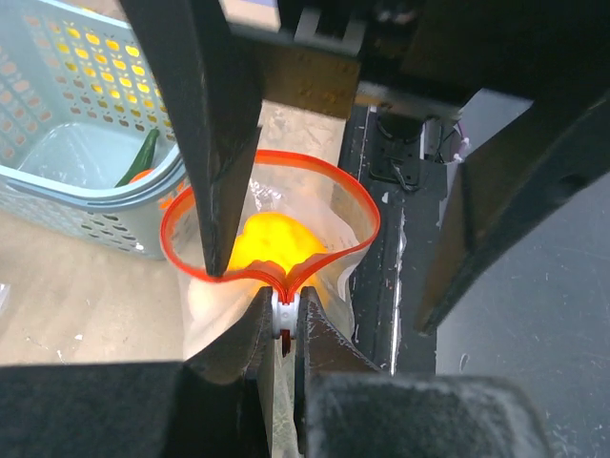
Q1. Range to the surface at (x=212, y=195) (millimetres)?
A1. Estimated at 124 mm.

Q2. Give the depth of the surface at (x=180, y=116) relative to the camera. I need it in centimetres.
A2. Maybe 10.8 cm.

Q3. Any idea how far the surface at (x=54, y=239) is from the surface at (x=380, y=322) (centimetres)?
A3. Straight line: 38.6 cm.

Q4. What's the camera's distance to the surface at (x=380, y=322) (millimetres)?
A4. Its depth is about 421 mm.

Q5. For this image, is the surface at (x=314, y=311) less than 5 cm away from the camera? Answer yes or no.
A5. No

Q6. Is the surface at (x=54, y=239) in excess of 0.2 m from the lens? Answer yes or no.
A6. Yes

